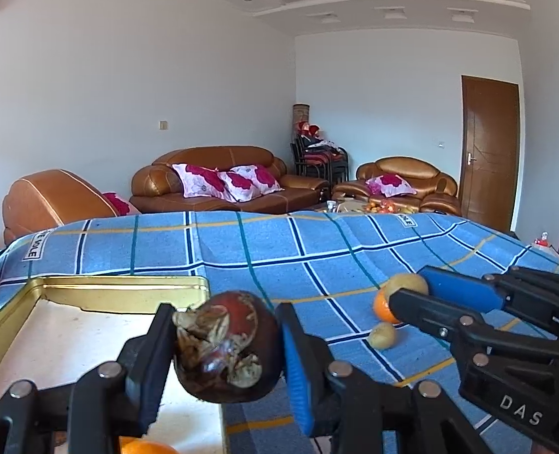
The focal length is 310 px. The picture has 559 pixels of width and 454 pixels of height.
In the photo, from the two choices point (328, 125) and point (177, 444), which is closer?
point (177, 444)

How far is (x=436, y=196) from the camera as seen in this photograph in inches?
129.53

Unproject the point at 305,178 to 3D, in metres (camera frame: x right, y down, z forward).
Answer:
(0.330, -0.606, 3.797)

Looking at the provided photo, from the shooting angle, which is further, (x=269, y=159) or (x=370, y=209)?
(x=269, y=159)

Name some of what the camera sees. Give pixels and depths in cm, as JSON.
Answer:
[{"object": "small yellowish fruit", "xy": [383, 335], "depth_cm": 26.4}, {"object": "dark red-brown fruit", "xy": [228, 367], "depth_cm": 9.0}, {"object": "golden tin tray", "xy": [114, 287], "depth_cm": 27.2}]

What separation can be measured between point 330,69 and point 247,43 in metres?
1.382

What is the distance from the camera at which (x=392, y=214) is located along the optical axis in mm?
543

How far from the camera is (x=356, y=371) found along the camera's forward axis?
79mm

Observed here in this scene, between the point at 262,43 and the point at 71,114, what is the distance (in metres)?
2.854

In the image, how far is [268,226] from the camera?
453 millimetres

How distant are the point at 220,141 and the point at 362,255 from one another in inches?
127.52

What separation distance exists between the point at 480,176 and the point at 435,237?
4.023m

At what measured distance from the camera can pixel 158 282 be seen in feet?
0.924

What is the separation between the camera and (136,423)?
59 mm

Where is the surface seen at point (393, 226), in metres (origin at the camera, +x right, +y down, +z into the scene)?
(0.204, -0.001, 0.516)

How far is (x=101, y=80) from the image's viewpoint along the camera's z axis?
6.832 ft

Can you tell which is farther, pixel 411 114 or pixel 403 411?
pixel 411 114

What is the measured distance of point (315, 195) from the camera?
11.346ft
